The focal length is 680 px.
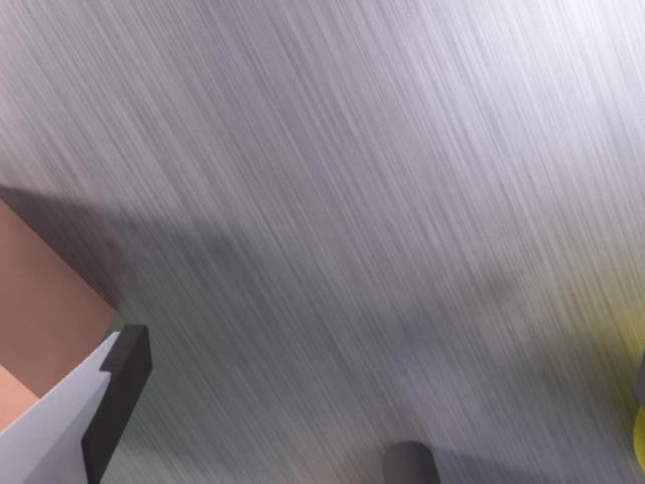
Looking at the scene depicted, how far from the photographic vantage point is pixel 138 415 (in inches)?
7.70

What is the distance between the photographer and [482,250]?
0.181 metres

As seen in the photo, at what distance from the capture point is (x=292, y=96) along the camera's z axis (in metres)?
0.166

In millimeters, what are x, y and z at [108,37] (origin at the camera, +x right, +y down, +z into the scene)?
(-50, -48, 160)

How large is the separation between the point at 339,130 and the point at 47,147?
72 mm

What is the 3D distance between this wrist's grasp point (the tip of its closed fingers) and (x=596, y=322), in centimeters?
7.6

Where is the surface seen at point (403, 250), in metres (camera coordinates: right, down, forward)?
(0.022, 0.002, 0.180)

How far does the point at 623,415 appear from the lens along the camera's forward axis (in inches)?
7.89

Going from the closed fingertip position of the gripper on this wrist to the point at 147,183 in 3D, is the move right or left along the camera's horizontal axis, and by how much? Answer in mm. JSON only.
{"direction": "left", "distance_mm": 59}

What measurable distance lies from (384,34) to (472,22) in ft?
0.069

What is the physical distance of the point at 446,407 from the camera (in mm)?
198

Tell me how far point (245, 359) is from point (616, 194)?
0.109 m

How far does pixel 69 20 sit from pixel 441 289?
0.378ft

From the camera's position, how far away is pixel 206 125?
0.549 feet

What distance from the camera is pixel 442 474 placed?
0.206m

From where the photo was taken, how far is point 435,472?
0.192 m

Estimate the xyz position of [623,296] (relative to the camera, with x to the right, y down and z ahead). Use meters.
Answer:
(0.083, 0.015, 0.187)

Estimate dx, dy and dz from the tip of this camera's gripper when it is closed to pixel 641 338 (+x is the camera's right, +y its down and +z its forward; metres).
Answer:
(0.075, 0.003, 0.047)

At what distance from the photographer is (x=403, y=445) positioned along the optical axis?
0.199 meters

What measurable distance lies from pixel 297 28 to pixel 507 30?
0.050 meters

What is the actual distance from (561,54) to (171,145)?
9.8cm
